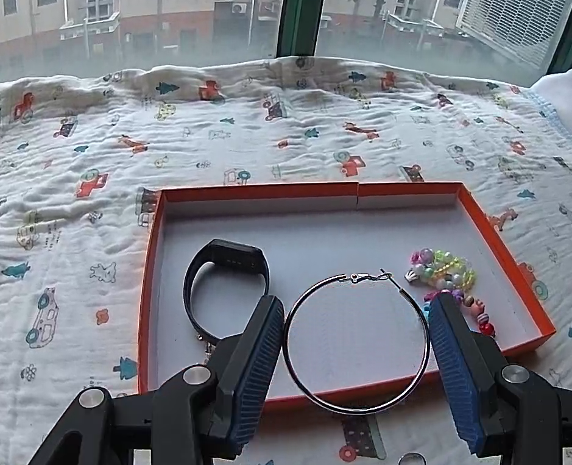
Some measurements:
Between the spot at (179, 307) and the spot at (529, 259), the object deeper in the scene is the spot at (529, 259).
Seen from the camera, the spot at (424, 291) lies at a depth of 296 millimetres.
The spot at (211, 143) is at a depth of 418 millimetres.
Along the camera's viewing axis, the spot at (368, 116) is 484 millimetres out.
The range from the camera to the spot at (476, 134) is 478 millimetres.
